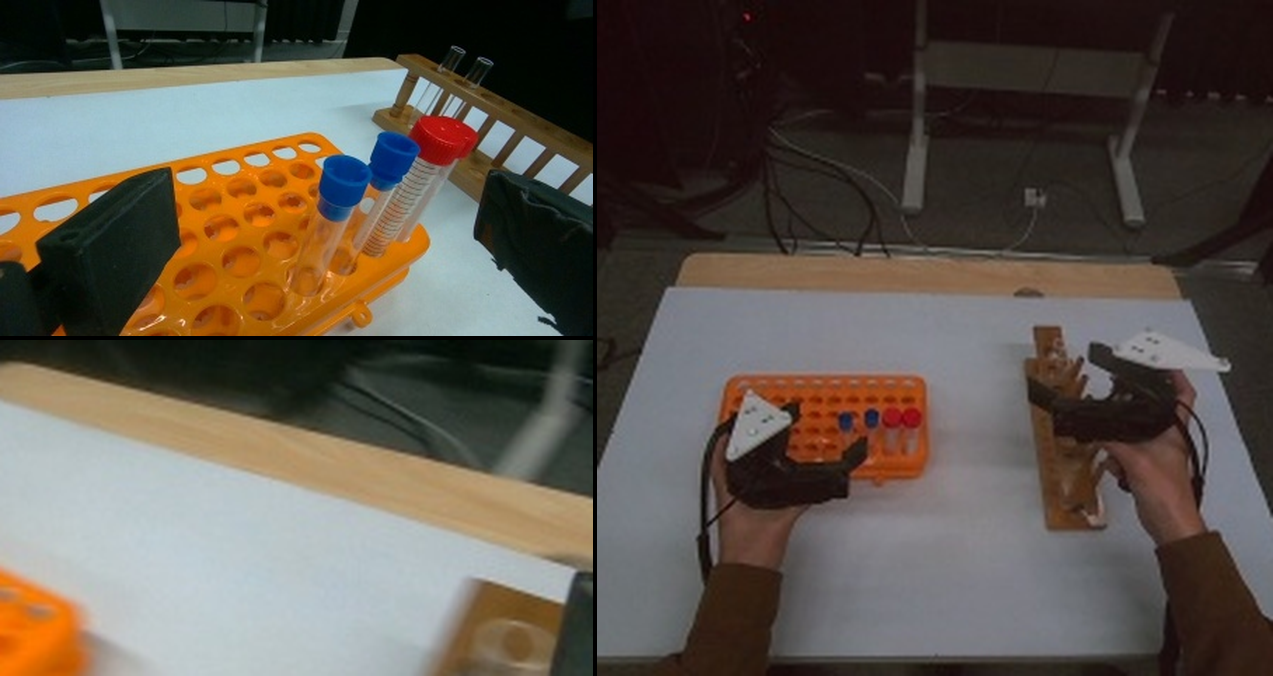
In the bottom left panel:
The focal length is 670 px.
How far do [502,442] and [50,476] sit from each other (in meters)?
1.398

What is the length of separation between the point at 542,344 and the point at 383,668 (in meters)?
1.965

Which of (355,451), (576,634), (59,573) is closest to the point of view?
(576,634)

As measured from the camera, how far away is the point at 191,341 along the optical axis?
161.5 centimetres

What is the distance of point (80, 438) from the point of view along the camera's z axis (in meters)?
0.488

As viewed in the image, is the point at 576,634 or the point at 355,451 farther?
the point at 355,451

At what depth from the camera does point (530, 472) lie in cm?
155.0

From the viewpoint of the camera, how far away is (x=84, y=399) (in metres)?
0.580

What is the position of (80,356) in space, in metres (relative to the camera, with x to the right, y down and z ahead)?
(-0.558, -0.395, 1.682)

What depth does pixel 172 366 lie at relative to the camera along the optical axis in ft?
5.443

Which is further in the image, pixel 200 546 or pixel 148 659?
pixel 200 546

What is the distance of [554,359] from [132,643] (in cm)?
192.3

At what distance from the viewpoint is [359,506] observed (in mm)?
418

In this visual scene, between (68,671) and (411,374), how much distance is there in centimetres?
179.5

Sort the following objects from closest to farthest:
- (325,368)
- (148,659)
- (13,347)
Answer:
(148,659) → (13,347) → (325,368)

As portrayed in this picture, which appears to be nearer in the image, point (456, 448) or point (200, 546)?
point (200, 546)

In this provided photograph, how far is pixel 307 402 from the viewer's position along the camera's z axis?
1.790 metres

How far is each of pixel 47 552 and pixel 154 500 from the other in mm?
79

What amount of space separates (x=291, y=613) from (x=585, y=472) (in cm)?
138.0

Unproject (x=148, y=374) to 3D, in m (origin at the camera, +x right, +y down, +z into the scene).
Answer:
(-0.381, -0.341, 1.689)

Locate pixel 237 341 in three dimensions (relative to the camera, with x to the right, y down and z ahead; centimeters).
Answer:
(-14.6, -39.0, 159.5)

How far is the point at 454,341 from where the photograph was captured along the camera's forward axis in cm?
175.2

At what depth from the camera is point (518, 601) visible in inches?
9.11
